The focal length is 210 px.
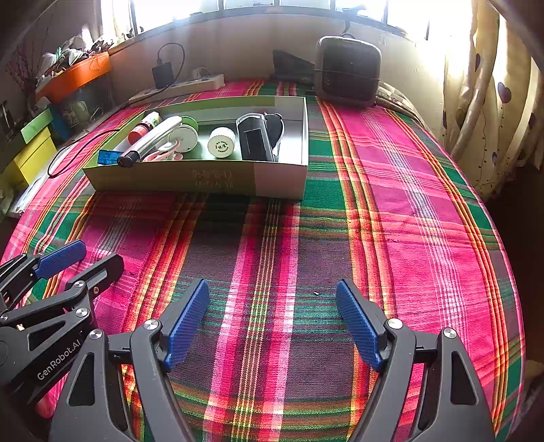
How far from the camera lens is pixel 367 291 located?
0.119 m

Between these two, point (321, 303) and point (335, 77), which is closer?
point (321, 303)

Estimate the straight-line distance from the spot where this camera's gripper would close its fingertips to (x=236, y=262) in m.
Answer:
0.028

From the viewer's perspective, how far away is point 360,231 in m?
0.147

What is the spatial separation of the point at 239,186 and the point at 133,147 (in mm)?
106

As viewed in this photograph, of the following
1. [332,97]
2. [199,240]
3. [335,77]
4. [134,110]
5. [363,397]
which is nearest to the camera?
[363,397]

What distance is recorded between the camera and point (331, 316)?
111 millimetres

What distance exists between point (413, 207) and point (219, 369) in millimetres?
201

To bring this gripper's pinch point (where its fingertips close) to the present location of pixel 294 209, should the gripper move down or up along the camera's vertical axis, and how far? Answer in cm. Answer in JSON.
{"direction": "up", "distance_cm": 5.1}

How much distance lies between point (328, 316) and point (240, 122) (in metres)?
0.169

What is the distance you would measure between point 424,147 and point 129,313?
0.403 metres

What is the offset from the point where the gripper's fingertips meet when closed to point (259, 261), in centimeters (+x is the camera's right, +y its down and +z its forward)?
(-0.8, -1.5, 0.5)

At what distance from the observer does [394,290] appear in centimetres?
11.7

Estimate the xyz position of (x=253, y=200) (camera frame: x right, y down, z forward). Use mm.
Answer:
(-14, -22, 167)

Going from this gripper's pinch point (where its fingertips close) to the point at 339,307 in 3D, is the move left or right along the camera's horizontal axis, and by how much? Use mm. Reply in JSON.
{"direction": "right", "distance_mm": 38}

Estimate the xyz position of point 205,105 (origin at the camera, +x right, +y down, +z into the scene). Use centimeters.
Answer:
(-9.0, -16.8, 24.1)

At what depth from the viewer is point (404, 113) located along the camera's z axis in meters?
0.331

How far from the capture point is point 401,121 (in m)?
0.305

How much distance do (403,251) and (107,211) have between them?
0.270 meters

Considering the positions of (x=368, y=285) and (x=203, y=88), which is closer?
(x=368, y=285)

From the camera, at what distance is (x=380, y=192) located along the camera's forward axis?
173 mm

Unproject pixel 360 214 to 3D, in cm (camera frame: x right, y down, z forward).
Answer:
(7.1, -1.1, 15.6)

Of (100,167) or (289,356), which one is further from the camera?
(100,167)

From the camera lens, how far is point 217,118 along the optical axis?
25.3cm

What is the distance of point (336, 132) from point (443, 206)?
16.2cm

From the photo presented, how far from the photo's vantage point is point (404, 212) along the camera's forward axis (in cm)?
15.8

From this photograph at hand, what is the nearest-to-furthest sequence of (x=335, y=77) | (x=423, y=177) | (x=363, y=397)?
(x=363, y=397) < (x=423, y=177) < (x=335, y=77)
